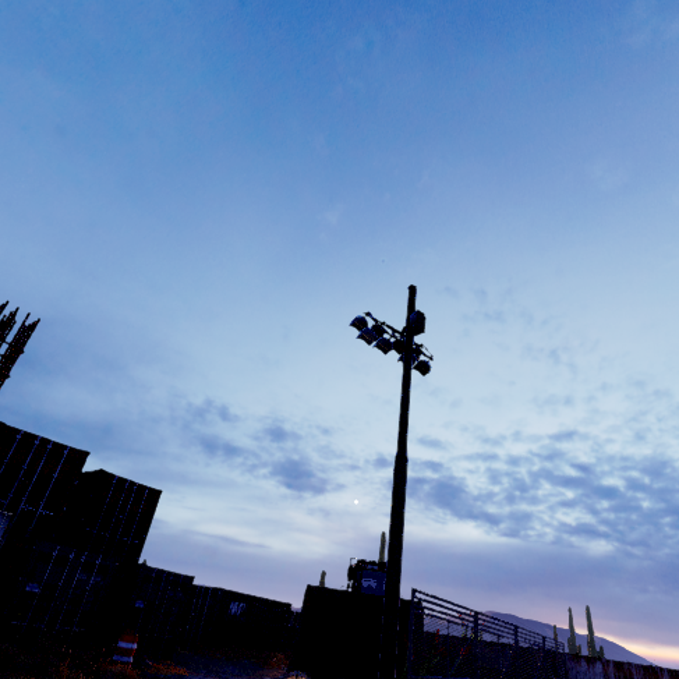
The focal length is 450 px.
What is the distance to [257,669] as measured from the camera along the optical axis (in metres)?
16.2

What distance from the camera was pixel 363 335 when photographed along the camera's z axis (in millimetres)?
13396

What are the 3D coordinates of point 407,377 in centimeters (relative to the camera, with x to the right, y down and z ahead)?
(191, 116, 1258)

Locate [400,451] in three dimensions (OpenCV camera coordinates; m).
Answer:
(1.57, 2.95, 11.35)

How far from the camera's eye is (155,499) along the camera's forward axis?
1572cm

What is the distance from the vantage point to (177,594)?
14433 millimetres

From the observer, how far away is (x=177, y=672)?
11004 mm

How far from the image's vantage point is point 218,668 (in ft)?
47.9

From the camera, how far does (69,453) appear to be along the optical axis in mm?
12527

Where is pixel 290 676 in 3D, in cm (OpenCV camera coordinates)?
(-177, 1223, 1515)

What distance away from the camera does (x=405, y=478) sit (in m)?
10.9

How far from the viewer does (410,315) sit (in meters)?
13.7
